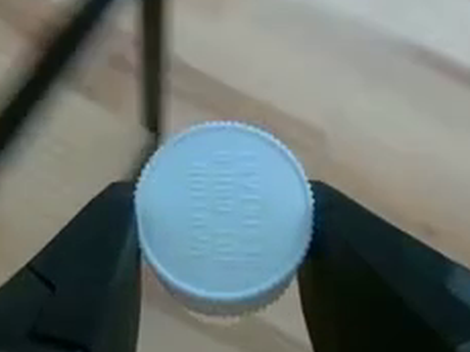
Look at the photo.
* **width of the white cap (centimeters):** 2.7
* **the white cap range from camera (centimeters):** 9.5
